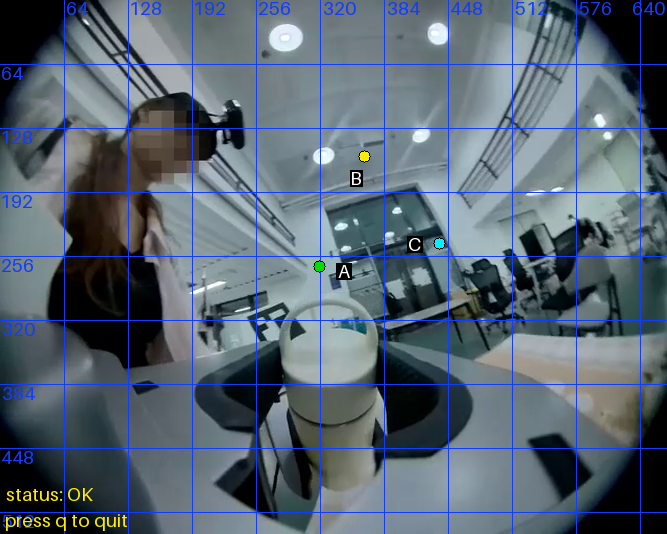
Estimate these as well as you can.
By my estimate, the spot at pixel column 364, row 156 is 4.3 meters from the camera.
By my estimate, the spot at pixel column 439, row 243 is 4.5 meters from the camera.
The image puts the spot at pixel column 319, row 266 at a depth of 4.7 meters.
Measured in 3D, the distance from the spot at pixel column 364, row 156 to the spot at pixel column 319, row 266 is 3.7 meters.
